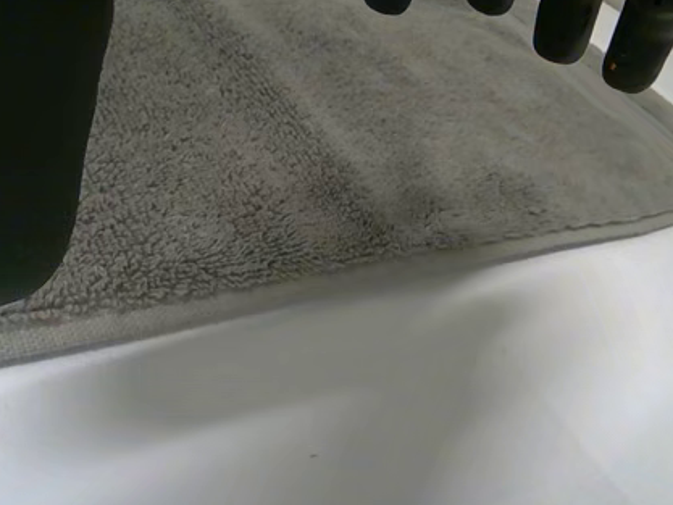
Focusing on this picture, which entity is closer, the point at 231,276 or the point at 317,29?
the point at 231,276

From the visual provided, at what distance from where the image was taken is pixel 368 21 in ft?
1.130

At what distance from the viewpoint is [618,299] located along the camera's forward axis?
24.4 cm

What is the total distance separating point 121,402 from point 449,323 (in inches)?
3.98

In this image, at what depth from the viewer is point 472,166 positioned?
0.273 meters

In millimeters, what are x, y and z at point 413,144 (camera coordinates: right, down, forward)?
(33, -46, 269)

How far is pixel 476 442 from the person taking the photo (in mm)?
173

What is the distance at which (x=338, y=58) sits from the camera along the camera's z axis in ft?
0.981

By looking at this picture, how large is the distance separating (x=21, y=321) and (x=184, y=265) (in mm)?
44

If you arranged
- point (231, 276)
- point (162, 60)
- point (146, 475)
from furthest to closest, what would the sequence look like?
point (162, 60), point (231, 276), point (146, 475)

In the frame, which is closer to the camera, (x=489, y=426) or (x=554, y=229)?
(x=489, y=426)

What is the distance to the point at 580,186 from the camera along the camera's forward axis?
0.296m

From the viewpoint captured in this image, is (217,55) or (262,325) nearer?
(262,325)

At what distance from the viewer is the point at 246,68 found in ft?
0.863

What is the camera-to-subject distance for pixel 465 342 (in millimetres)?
199

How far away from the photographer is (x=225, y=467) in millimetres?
145

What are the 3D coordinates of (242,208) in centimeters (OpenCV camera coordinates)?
(-2.9, -1.4, 20.3)

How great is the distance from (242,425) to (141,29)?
0.577ft

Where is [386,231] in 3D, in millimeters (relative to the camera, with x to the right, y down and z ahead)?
(18, -7, 222)

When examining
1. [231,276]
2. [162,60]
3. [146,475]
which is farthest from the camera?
[162,60]

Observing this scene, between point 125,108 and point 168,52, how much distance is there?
0.047 m

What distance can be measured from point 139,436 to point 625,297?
7.44 inches

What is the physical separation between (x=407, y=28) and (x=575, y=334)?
214mm
